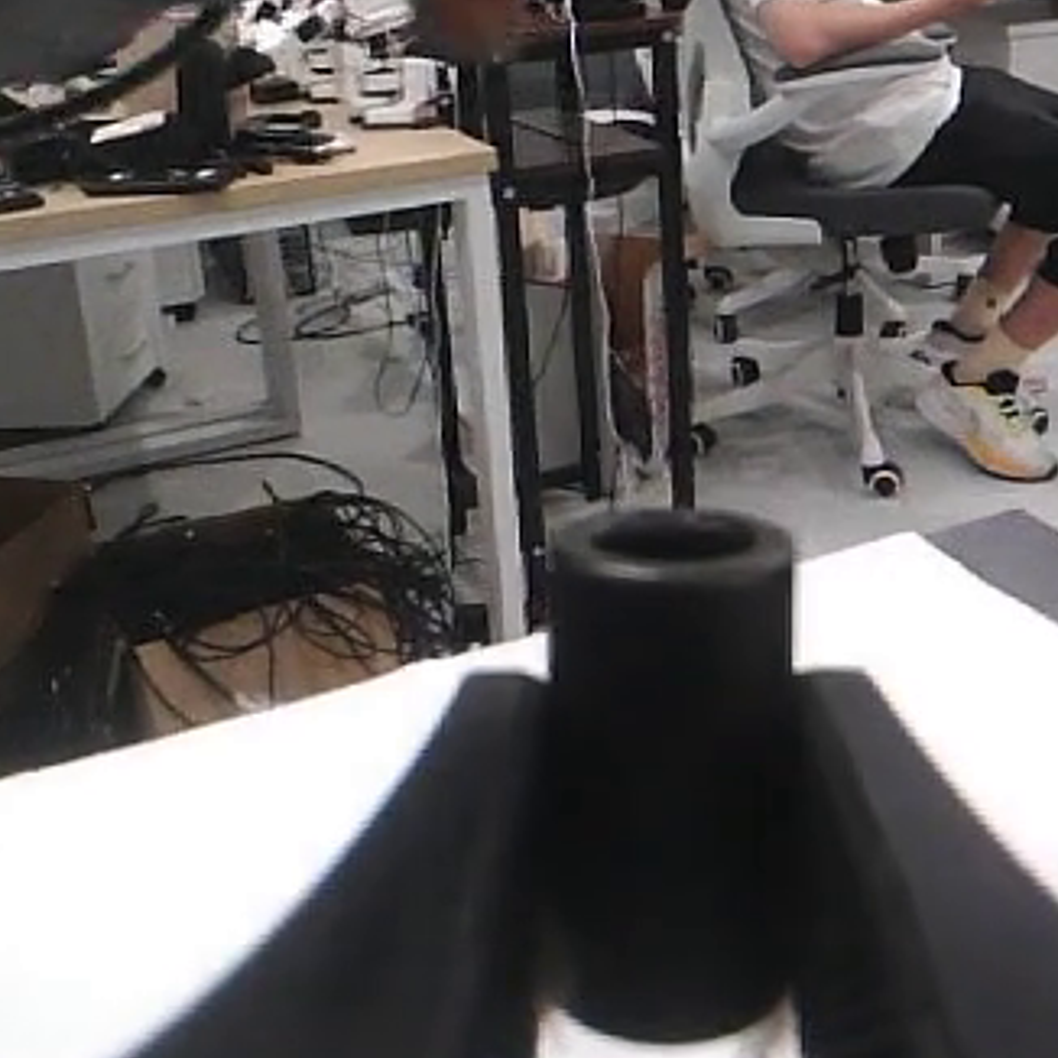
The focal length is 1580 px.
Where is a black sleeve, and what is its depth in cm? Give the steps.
Pixel: (670, 624)
Edge pixels: (668, 511), (668, 1043)
Span in the image = 1043 − 511 = 532 px
True span ≈ 3.6 cm
Depth = focal length × true span ÷ span in the image = 1580 × 3.6 ÷ 532 = 10.7 cm
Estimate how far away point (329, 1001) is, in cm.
7.5
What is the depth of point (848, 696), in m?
0.112
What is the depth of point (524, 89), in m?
2.207
